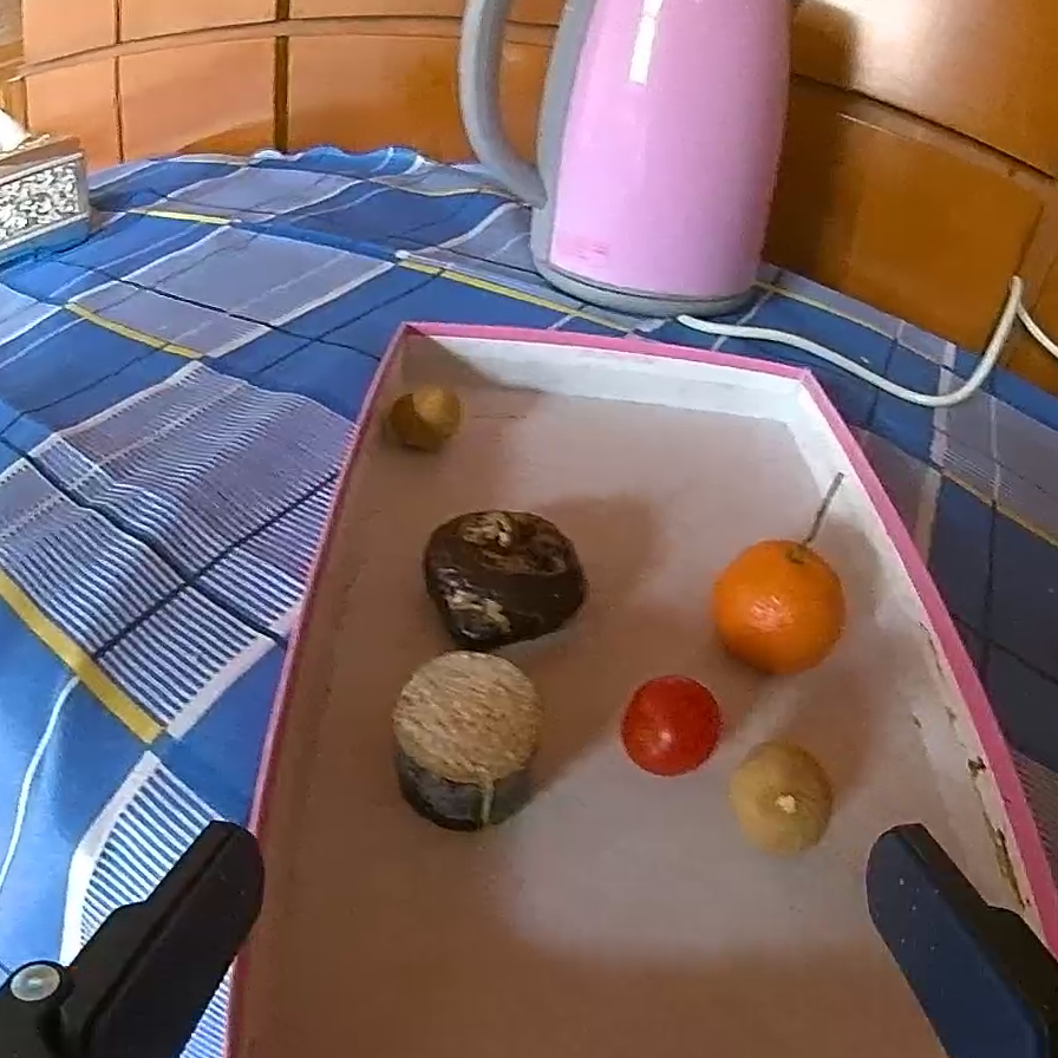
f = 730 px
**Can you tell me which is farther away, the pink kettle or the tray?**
pink kettle

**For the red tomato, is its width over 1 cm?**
yes

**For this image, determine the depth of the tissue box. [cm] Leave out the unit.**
40

